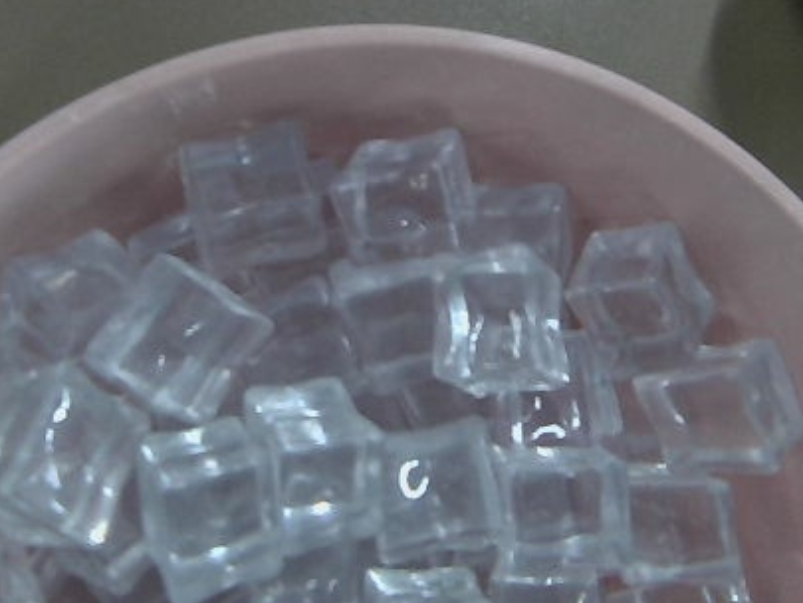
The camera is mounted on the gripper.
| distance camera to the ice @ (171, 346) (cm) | 16.7 |
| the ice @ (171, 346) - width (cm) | 2.4 |
